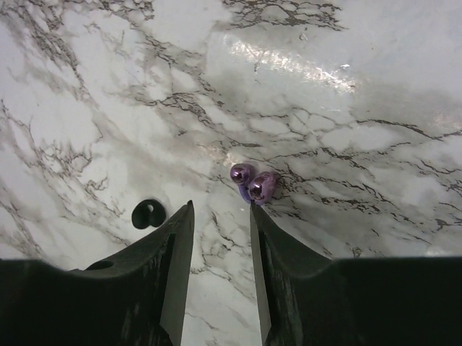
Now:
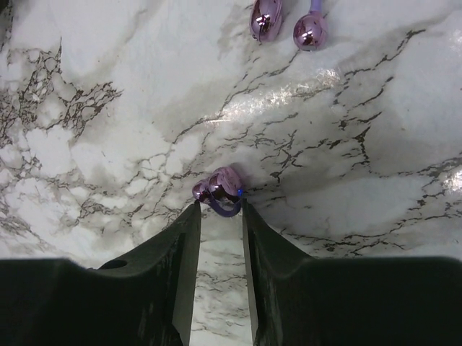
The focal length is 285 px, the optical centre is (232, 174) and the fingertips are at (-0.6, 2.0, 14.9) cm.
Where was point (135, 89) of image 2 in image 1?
[363, 35]
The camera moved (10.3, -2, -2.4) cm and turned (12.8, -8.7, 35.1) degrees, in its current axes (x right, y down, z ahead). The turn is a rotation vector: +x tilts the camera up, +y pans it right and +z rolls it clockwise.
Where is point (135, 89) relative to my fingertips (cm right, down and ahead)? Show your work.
In image 1: (363, 35)
Lens distortion: small
Corrected for the turn = (363, 35) rotated by (-12.8, 8.7, -35.1) degrees = (316, 40)
Shift in x = 316 - 135 = 181 px
Pixels from centre = 316 - 232 = 84 px
Depth = (focal length * move right - pixels from centre * move ahead) / shift = (285 * 10.3 - 84 * (-2.4)) / 181 = (2935.5 - (-201.6)) / 181 = 3137.1 / 181 = 17.3 cm
Right of the camera = (x - centre x) * depth / focal length = (135 - 232) * 17.3 / 285 = -5.9 cm
Down from the camera = (y - centre y) * depth / focal length = (89 - 174) * 17.3 / 285 = -5.2 cm
From the fingertips = (right, down, depth) - fingertips = (-5.9, -5.2, 17.3) - (-0.6, 2.0, 14.9) = (-5.3, -7.2, 2.4) cm
Between the fingers? no
